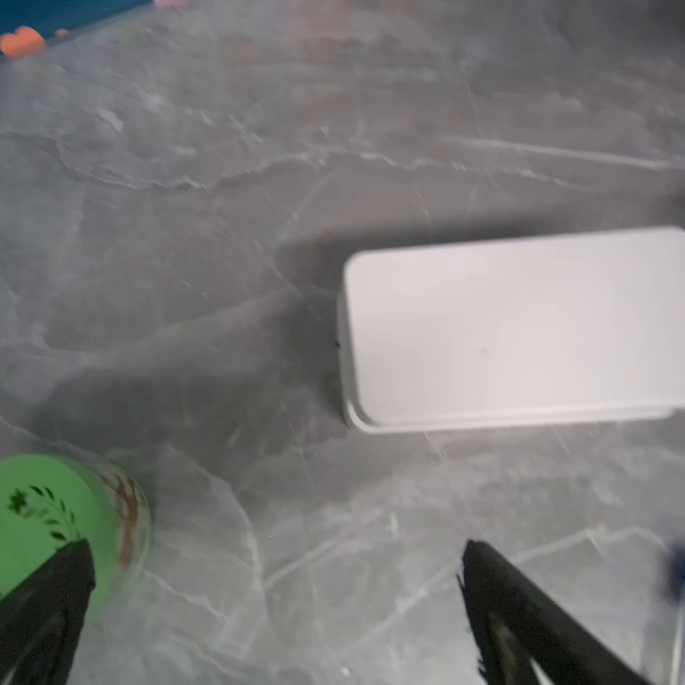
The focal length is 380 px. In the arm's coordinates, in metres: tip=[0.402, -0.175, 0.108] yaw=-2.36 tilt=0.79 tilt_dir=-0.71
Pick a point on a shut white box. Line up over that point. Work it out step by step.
Shut white box: pixel (536, 326)
Spot straight below the gripper: (301, 522)
Offset right in the picture ~ 0.093 m
Offset up in the picture ~ 0.070 m
Picture right, in the arm's axes = (cos(yaw), sin(yaw)) = (cos(-2.36), sin(-2.36)) = (-0.710, -0.704)
Picture up, in the arm's axes = (-sin(yaw), cos(yaw)) = (0.704, -0.710)
Move = offset right * picture right + offset up * picture up = 0.093 * (-0.710, -0.704) + 0.070 * (0.704, -0.710) = (-0.017, -0.115) m
New position = tip + move = (0.402, -0.175) + (-0.017, -0.115) = (0.385, -0.290) m
Distance to move = sqrt((-0.017)**2 + (-0.115)**2) = 0.116 m
Lined up already (within 0.02 m)? 0.116 >= 0.02, so no
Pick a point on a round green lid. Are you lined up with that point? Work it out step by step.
Round green lid: pixel (15, 534)
Spot straight below the gripper: (301, 522)
Offset right in the picture ~ -0.104 m
Offset up in the picture ~ 0.000 m
Picture right, in the arm's axes = (cos(yaw), sin(yaw)) = (cos(-2.36), sin(-2.36)) = (-0.710, -0.704)
Picture up, in the arm's axes = (-sin(yaw), cos(yaw)) = (0.704, -0.710)
Move = offset right * picture right + offset up * picture up = -0.104 * (-0.710, -0.704) + 0.000 * (0.704, -0.710) = (0.074, 0.073) m
New position = tip + move = (0.402, -0.175) + (0.074, 0.073) = (0.476, -0.102) m
Distance to move = sqrt(0.074**2 + 0.073**2) = 0.104 m
Lined up (within 0.02 m)? 0.104 >= 0.02, so no
